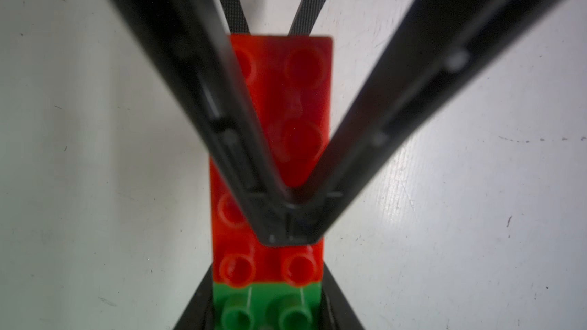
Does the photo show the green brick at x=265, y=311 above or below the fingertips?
below
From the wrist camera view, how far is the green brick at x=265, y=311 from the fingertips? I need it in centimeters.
roughly 2.8 cm
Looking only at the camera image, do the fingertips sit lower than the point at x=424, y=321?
no
